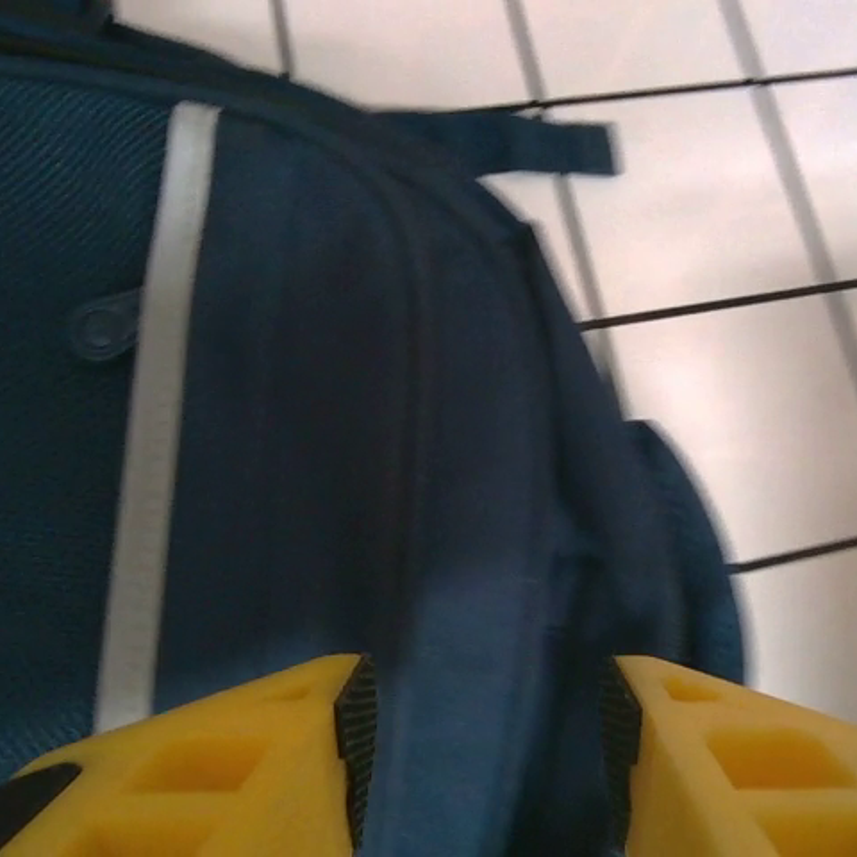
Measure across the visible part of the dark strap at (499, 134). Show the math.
Real span ≈ 2.4 cm
Edge pixels: (499, 113), (499, 172)
Span in pixels = 172 - 113 = 59 px
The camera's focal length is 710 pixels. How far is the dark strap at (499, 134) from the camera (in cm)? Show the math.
Distance from the camera = focal length * real span / span in pixels = 710 * 2.4 / 59 = 28.9 cm
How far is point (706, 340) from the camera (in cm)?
27.2
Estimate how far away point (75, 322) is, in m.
0.160
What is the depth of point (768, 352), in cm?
27.4
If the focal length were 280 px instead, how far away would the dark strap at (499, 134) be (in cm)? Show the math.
Distance from the camera = focal length * real span / span in pixels = 280 * 2.4 / 59 = 11.4 cm
